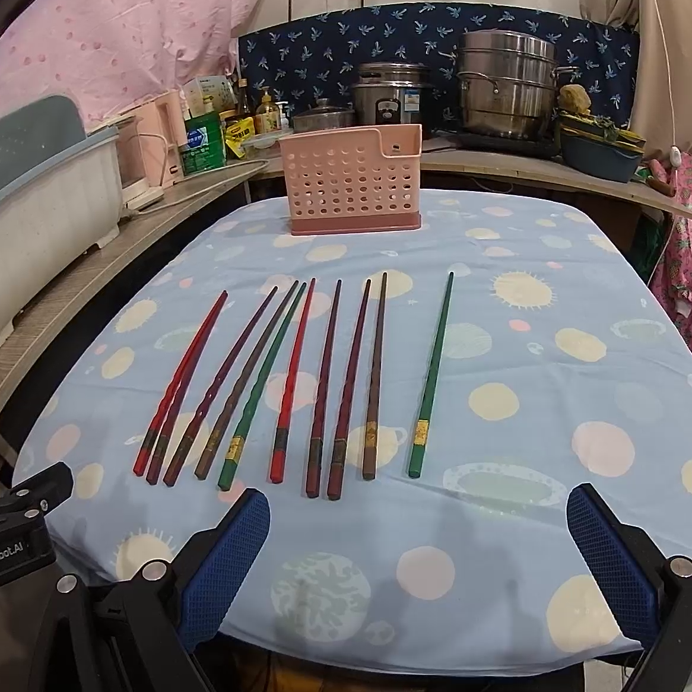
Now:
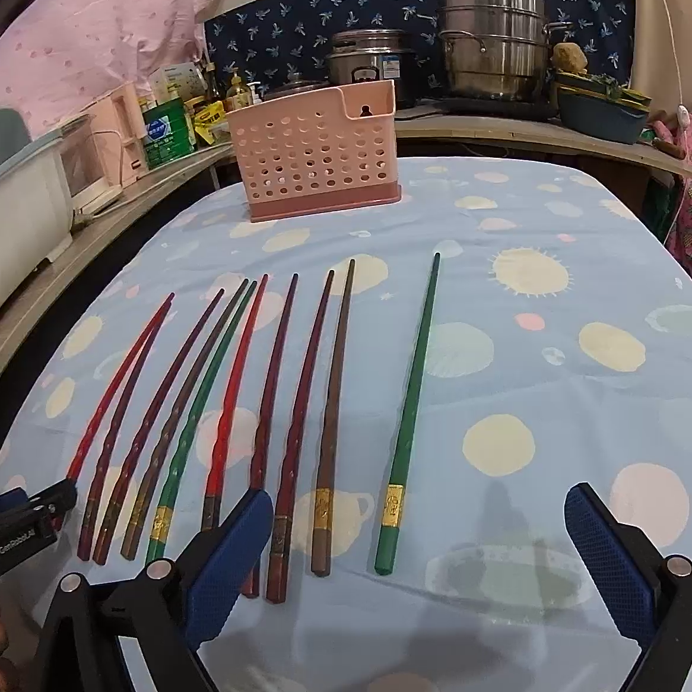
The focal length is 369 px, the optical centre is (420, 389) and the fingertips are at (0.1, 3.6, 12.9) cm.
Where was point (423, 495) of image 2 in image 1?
[440, 430]
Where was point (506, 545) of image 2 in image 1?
[498, 463]
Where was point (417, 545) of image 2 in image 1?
[436, 463]
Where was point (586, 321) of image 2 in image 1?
[562, 327]
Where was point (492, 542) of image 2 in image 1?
[489, 461]
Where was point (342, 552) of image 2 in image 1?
[384, 464]
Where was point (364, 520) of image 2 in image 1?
[400, 444]
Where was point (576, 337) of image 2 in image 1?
[553, 337]
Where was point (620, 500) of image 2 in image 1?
[579, 443]
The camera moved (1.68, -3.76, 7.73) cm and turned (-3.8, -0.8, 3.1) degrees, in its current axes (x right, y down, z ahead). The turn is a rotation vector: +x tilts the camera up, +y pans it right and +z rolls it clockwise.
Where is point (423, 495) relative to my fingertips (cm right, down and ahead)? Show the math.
Same point in image 1: (440, 430)
Lens distortion: small
Corrected for the turn = (440, 430) rotated by (3.8, 0.8, -3.1) degrees = (447, 404)
Parallax in y = 404 - 495 = -91 px
Pixels from centre = 404 - 389 = 15 px
Depth = (focal length * move down - pixels from centre * move ahead) / parallax = (369 * (-3.76) - 15 * 7.73) / (-91) = (-1387.44 - 115.95) / (-91) = -1503.39 / (-91) = 16.5 cm
Right of the camera = (x - centre x) * depth / focal length = (423 - 420) * 16.5 / 369 = 0.1 cm
Down from the camera = (y - centre y) * depth / focal length = (495 - 389) * 16.5 / 369 = 4.7 cm
Offset = (right, down, depth) - fingertips = (0.1, 4.7, 16.5) - (0.1, 3.6, 12.9) = (0.0, 1.1, 3.6) cm
Is that point where the fingertips would close? no
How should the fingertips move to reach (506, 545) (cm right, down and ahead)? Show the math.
Same point in image 1: (498, 463)
Lens distortion: too large to triangulate
Estimated depth: about 14.2 cm
Right of the camera: about 3.6 cm
Down from the camera: about 6.5 cm
Offset = (right, down, depth) - fingertips = (3.6, 6.5, 14.2) - (0.1, 3.6, 12.9) = (3.5, 2.9, 1.3) cm
Is that point where the fingertips would close? no
